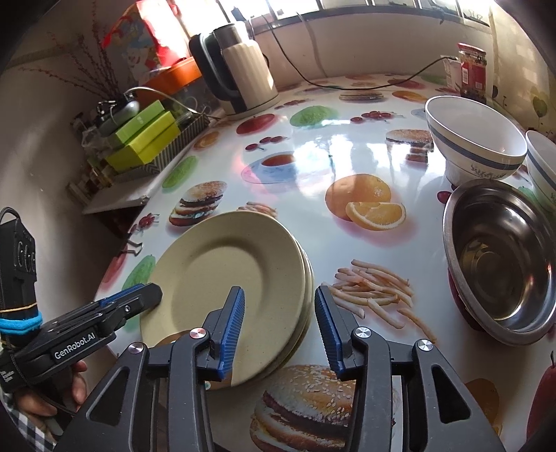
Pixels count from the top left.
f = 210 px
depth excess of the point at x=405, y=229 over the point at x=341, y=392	0.051 meters
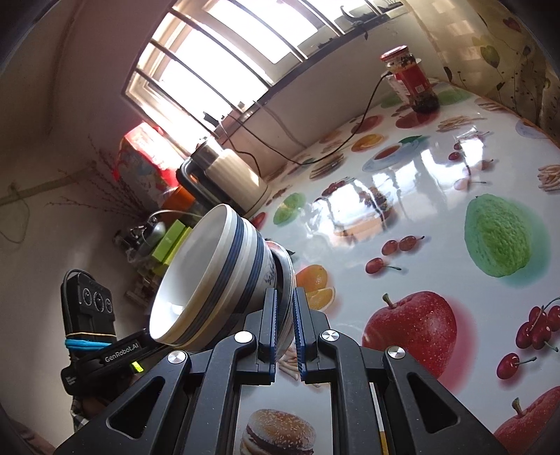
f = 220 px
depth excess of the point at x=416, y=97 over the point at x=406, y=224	0.074 meters
